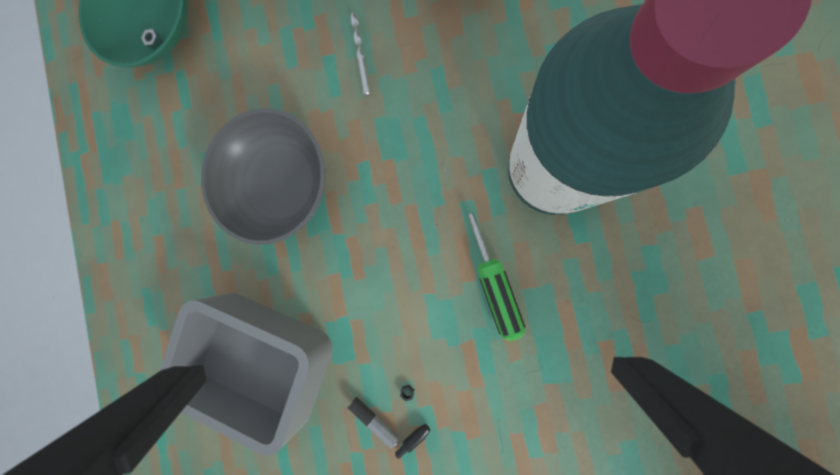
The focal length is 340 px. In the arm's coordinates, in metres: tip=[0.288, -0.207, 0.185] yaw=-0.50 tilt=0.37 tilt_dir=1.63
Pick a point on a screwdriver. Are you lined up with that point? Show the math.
Screwdriver: at (498, 292)
Spot straight below the gripper: (457, 283)
Offset right in the image ≈ 0.029 m
Offset up in the image ≈ -0.003 m
Image right, in the arm's axes = (cos(yaw), sin(yaw)) = (cos(-0.50), sin(-0.50)) = (0.878, -0.479)
Image up, in the arm's axes = (-sin(yaw), cos(yaw)) = (0.479, 0.878)
Move = offset right × image right + offset up × image up = 0.029 × (0.878, -0.479) + (-0.003) × (0.479, 0.878) = (0.024, -0.017) m
Target = tip + move = (0.288, -0.207) + (0.024, -0.017) = (0.312, -0.224) m
Length of the move = √(0.024² + (-0.017)²) = 0.029 m
Lined up (within 0.02 m)? 0.029 ≥ 0.02, so no
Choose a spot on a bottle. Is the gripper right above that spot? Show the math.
Bottle: at (633, 102)
Spot straight below the gripper: (457, 283)
Offset right in the image ≈ 0.062 m
Offset up in the image ≈ 0.070 m
Image right, in the arm's axes = (cos(yaw), sin(yaw)) = (cos(-0.50), sin(-0.50)) = (0.878, -0.479)
Image up, in the arm's axes = (-sin(yaw), cos(yaw)) = (0.479, 0.878)
Move = offset right × image right + offset up × image up = 0.062 × (0.878, -0.479) + 0.070 × (0.479, 0.878) = (0.088, 0.032) m
Target = tip + move = (0.288, -0.207) + (0.088, 0.032) = (0.376, -0.175) m
Length of the move = √(0.088² + 0.032²) = 0.094 m
Lined up (within 0.02 m)? 0.094 ≥ 0.02, so no
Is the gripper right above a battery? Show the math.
Battery: at (373, 423)
Spot straight below the gripper: (457, 283)
Offset right in the image ≈ -0.063 m
Offset up in the image ≈ -0.103 m
Image right, in the arm's axes = (cos(yaw), sin(yaw)) = (cos(-0.50), sin(-0.50)) = (0.878, -0.479)
Image up, in the arm's axes = (-sin(yaw), cos(yaw)) = (0.479, 0.878)
Move = offset right × image right + offset up × image up = -0.063 × (0.878, -0.479) + (-0.103) × (0.479, 0.878) = (-0.105, -0.060) m
Target = tip + move = (0.288, -0.207) + (-0.105, -0.060) = (0.183, -0.267) m
Length of the move = √((-0.105)² + (-0.060)²) = 0.121 m
Lined up (within 0.02 m)? 0.121 ≥ 0.02, so no
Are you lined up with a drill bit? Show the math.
Drill bit: at (361, 57)
Spot straight below the gripper: (457, 283)
Offset right in the image ≈ -0.071 m
Offset up in the image ≈ 0.173 m
Image right, in the arm's axes = (cos(yaw), sin(yaw)) = (cos(-0.50), sin(-0.50)) = (0.878, -0.479)
Image up, in the arm's axes = (-sin(yaw), cos(yaw)) = (0.479, 0.878)
Move = offset right × image right + offset up × image up = -0.071 × (0.878, -0.479) + 0.173 × (0.479, 0.878) = (0.021, 0.186) m
Target = tip + move = (0.288, -0.207) + (0.021, 0.186) = (0.309, -0.021) m
Length of the move = √(0.021² + 0.186²) = 0.187 m
Lined up (within 0.02 m)? 0.187 ≥ 0.02, so no
